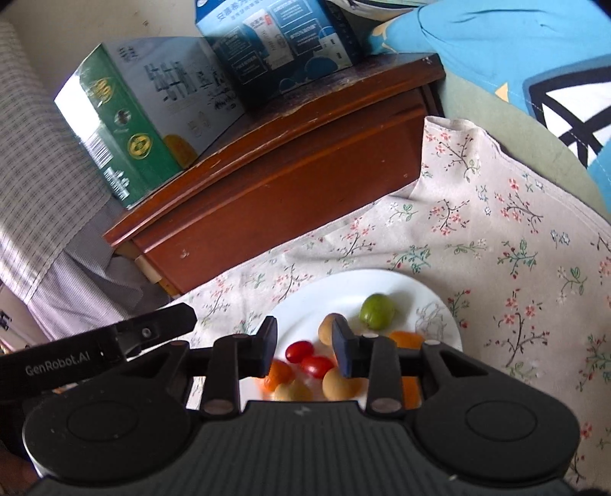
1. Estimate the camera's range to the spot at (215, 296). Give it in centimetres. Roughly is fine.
39 cm.
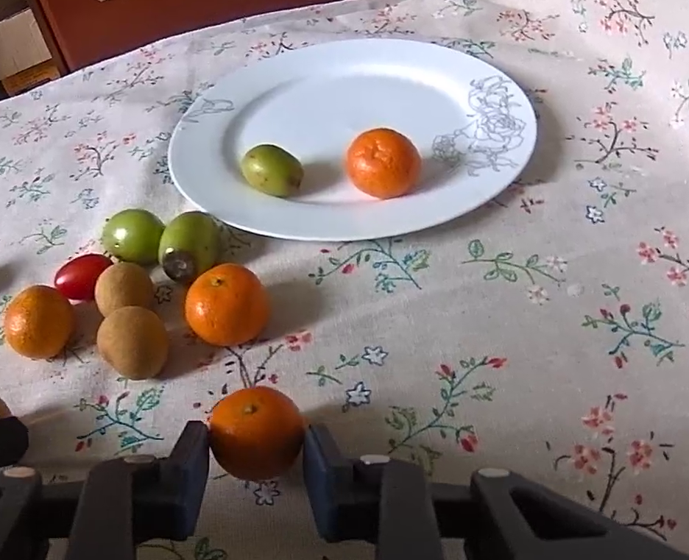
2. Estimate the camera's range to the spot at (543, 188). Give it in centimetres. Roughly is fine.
25 cm.
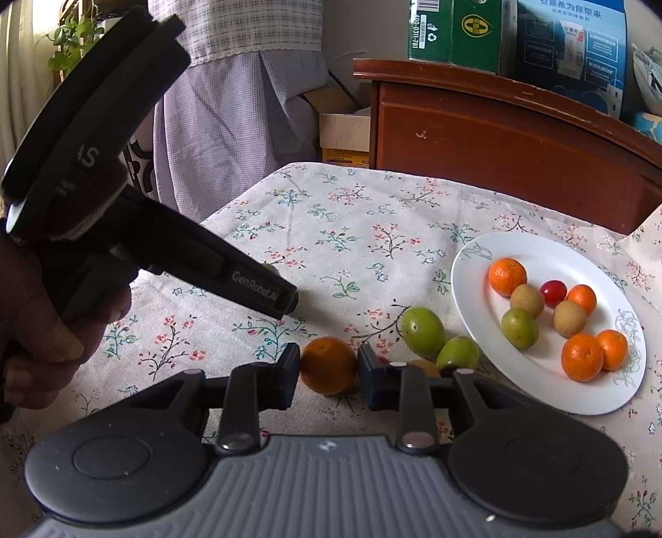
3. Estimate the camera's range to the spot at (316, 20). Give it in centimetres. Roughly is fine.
48 cm.
